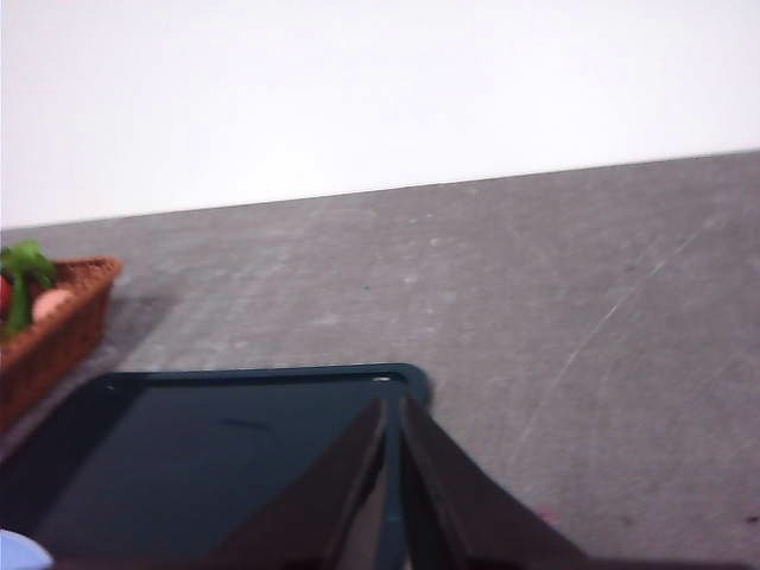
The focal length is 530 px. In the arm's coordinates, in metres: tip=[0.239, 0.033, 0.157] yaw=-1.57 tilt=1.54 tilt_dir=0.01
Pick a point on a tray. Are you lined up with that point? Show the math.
Tray: at (203, 456)
Where the gripper would land if it went straight down: below the picture
Offset right in the picture ≈ -0.142 m
Offset up in the picture ≈ 0.154 m
Picture right, in the arm's axes = (cos(yaw), sin(yaw)) = (cos(-1.57), sin(-1.57)) = (0.001, -1.000)
Picture up, in the arm's axes = (-sin(yaw), cos(yaw)) = (1.000, 0.001)
Move = offset right * picture right + offset up * picture up = -0.142 * (0.001, -1.000) + 0.154 * (1.000, 0.001) = (0.154, 0.142) m
Goal = tip + move = (0.239, 0.033) + (0.154, 0.142) = (0.393, 0.175) m
Length of the move = sqrt(0.154^2 + 0.142^2) = 0.209 m
Lined up (within 0.02 m)? 0.209 >= 0.02, so no
